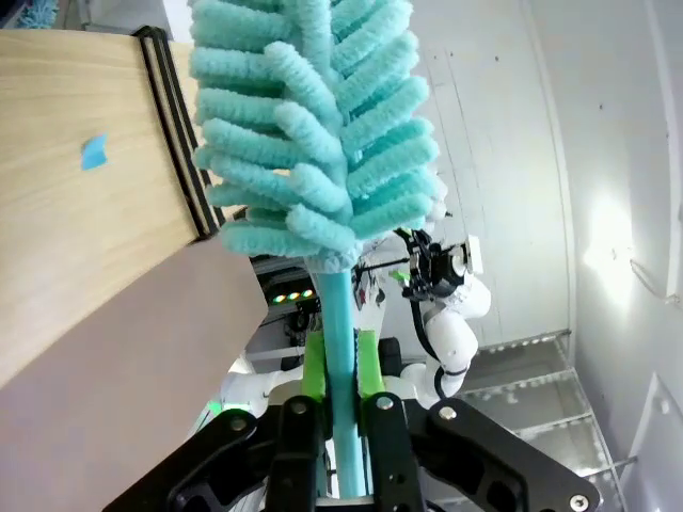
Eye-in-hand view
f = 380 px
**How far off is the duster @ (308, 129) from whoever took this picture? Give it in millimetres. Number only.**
90

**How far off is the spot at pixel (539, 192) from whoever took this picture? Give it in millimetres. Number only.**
3428

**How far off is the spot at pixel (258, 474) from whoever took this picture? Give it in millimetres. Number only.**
97

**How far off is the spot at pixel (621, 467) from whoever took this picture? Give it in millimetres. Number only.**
2633

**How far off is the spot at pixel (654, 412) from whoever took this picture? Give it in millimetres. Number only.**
2294

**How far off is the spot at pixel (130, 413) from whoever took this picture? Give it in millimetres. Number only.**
558

